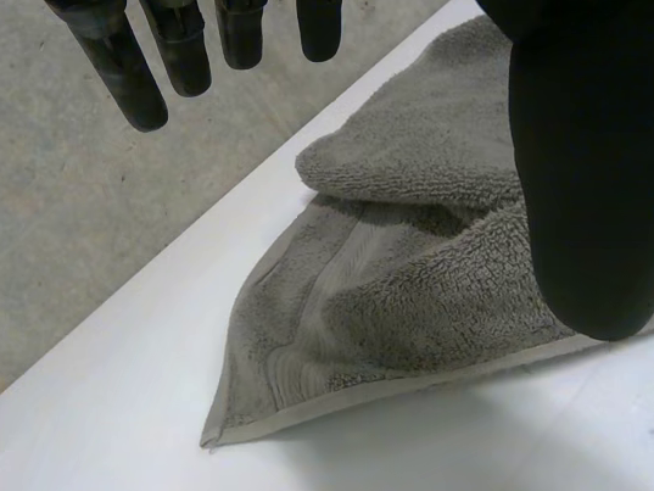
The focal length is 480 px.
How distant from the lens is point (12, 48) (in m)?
0.515

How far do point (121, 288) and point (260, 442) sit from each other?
1.394 ft

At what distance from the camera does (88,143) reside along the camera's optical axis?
56.7 centimetres

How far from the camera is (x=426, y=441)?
0.637ft

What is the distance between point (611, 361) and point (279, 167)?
1.626 ft

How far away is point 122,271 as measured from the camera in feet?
2.014

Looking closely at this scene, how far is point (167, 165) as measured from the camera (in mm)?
613

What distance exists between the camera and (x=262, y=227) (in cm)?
51.9

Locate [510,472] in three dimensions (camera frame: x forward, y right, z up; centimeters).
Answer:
(16.5, 6.4, -7.9)

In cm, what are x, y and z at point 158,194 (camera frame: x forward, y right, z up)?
(61.5, -21.5, 6.6)

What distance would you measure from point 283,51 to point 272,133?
111 mm

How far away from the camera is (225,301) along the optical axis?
1.456ft

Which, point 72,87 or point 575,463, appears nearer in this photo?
point 575,463

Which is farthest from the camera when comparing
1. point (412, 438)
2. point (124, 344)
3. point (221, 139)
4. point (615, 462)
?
point (221, 139)

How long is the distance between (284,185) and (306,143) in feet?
0.312

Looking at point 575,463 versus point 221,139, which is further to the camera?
point 221,139

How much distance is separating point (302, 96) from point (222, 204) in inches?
7.60

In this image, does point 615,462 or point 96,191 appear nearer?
point 615,462

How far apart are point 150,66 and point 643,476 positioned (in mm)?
607

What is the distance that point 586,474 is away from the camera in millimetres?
151

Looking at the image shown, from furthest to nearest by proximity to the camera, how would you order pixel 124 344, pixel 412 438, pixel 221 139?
pixel 221 139 → pixel 124 344 → pixel 412 438

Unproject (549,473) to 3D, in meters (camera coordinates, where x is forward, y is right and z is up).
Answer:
(0.157, 0.075, -0.076)

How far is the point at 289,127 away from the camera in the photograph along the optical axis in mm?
677
